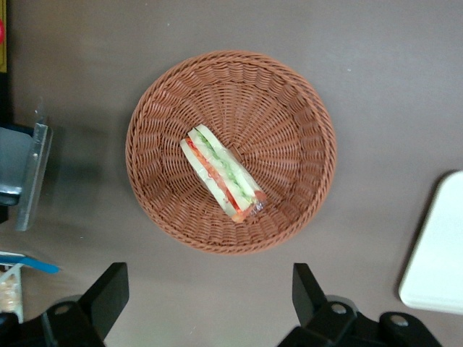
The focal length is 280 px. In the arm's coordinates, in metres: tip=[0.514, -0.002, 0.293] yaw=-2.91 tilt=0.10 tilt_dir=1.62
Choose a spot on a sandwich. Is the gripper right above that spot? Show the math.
Sandwich: at (223, 174)
Going straight down, the gripper lands at: (225, 178)
Gap right in the image ≈ -0.003 m
Gap up in the image ≈ 0.004 m
Image right, in the arm's axes = (cos(yaw), sin(yaw)) = (cos(-2.91), sin(-2.91)) = (-0.973, -0.230)
Image up, in the arm's axes = (-sin(yaw), cos(yaw)) = (0.230, -0.973)
Move = gap right × image right + gap up × image up = -0.003 × (-0.973, -0.230) + 0.004 × (0.230, -0.973) = (0.004, -0.003) m
Target = tip + move = (0.514, -0.002) + (0.004, -0.003) = (0.518, -0.005) m
Distance to move = √(0.004² + (-0.003)²) = 0.005 m
Lined up (within 0.02 m)? 0.005 < 0.02, so yes
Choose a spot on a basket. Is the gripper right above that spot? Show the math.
Basket: at (148, 130)
Going straight down, the gripper lands at: (225, 178)
Gap right in the image ≈ -0.111 m
Gap up in the image ≈ 0.054 m
Image right, in the arm's axes = (cos(yaw), sin(yaw)) = (cos(-2.91), sin(-2.91)) = (-0.973, -0.230)
Image up, in the arm's axes = (-sin(yaw), cos(yaw)) = (0.230, -0.973)
Move = gap right × image right + gap up × image up = -0.111 × (-0.973, -0.230) + 0.054 × (0.230, -0.973) = (0.120, -0.027) m
Target = tip + move = (0.514, -0.002) + (0.120, -0.027) = (0.634, -0.029) m
Distance to move = √(0.120² + (-0.027)²) = 0.123 m
Lined up (within 0.02 m)? 0.123 ≥ 0.02, so no
